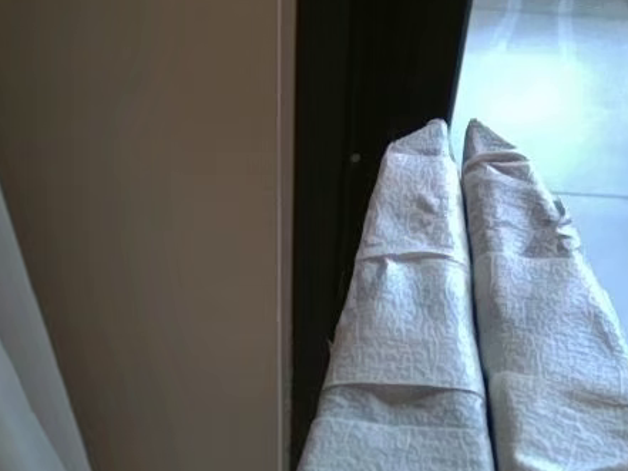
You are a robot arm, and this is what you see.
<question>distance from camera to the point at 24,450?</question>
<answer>53.5 centimeters</answer>
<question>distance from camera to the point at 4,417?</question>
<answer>50.9 centimeters</answer>
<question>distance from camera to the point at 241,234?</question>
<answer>58.7 centimeters</answer>
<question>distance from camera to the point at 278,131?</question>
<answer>52.6 centimeters</answer>
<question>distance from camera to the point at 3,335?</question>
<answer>51.6 centimeters</answer>
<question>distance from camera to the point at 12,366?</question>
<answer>51.9 centimeters</answer>
